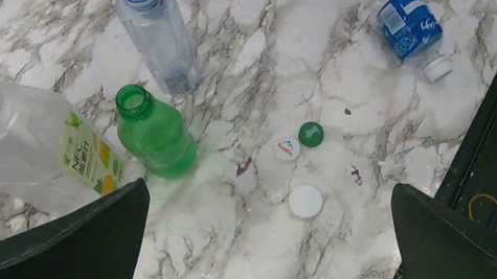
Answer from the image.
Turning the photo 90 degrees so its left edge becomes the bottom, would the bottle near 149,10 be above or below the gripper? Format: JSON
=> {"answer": "below"}
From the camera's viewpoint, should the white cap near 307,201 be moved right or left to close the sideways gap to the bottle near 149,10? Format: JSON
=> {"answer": "left"}
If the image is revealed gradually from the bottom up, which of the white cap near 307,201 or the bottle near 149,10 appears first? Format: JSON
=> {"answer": "the white cap"}
